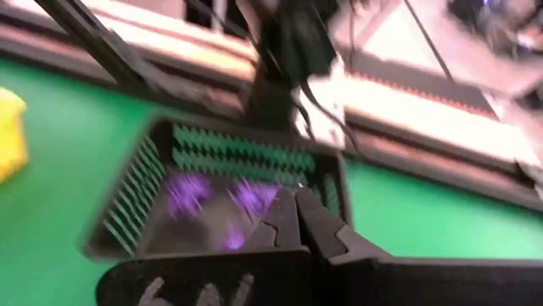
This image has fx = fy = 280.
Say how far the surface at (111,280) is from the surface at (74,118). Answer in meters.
0.274 m.
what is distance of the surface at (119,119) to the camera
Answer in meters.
0.265 m.
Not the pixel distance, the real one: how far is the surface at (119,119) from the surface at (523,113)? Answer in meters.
2.986 m.
